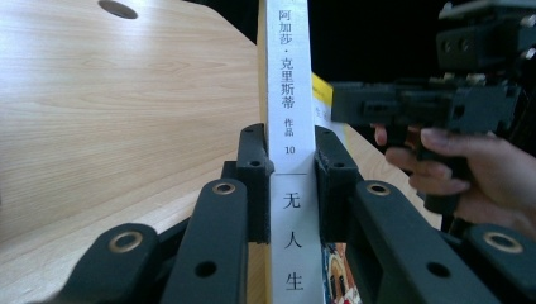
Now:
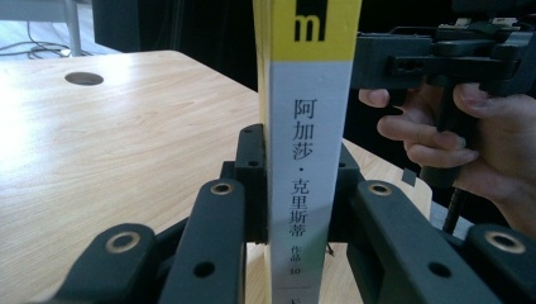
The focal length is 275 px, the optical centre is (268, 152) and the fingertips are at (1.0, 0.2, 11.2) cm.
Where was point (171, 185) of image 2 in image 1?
[200, 142]
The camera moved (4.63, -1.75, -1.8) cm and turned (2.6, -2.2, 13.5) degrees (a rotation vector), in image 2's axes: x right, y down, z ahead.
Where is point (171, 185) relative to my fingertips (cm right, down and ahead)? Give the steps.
In image 1: (200, 142)
Lens distortion: small
With the camera's turn undone = (200, 142) rotated by (-2.6, 2.2, -13.5) degrees = (212, 169)
Parallax in x = 212 − 171 = 41 px
Pixels from centre = 212 − 268 = -56 px
Depth = (focal length × move right − pixels from centre × move ahead) ÷ parallax = (275 × 4.63 − (-56) × (-1.8)) ÷ 41 = (1273.25 − 100.8) ÷ 41 = 1172.45 ÷ 41 = 28.6 cm
Right of the camera = (x − centre x) × depth ÷ focal length = (171 − 268) × 28.6 ÷ 275 = -10.1 cm
Down from the camera = (y − centre y) × depth ÷ focal length = (185 − 152) × 28.6 ÷ 275 = 3.4 cm
From the fingertips = (right, down, depth) − fingertips = (-10.1, 3.4, 28.6) − (1.0, 0.2, 11.2) = (-11.1, 3.2, 17.4) cm
Would closing now pinch that exact spot? no
